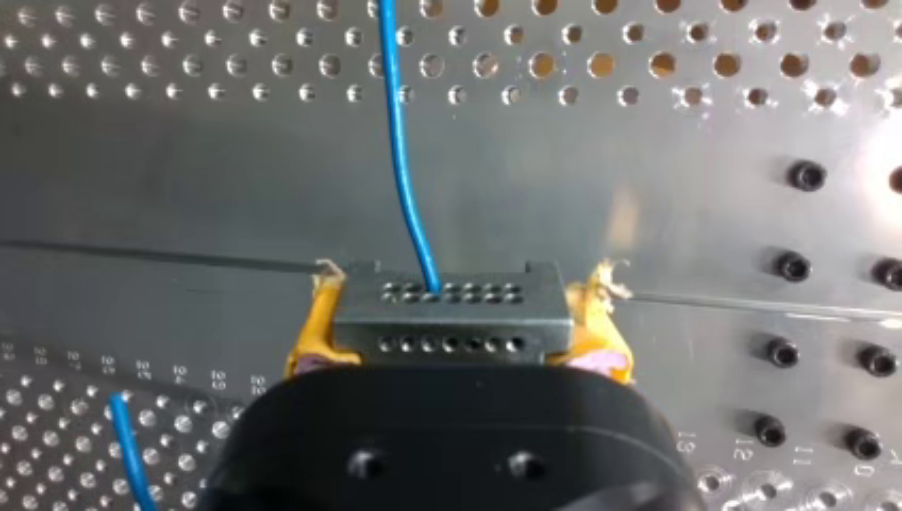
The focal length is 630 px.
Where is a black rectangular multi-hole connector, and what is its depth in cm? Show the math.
Position in the image: (496, 316)
Opposite edges: (337, 314), (569, 314)
Size in the image = 569 − 337 = 232 px
True size ≈ 4.1 cm
Distance = focal length × true size ÷ size in the image = 630 × 4.1 ÷ 232 = 11.1 cm
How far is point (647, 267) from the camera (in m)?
0.229
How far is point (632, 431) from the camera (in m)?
0.079
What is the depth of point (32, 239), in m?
0.299
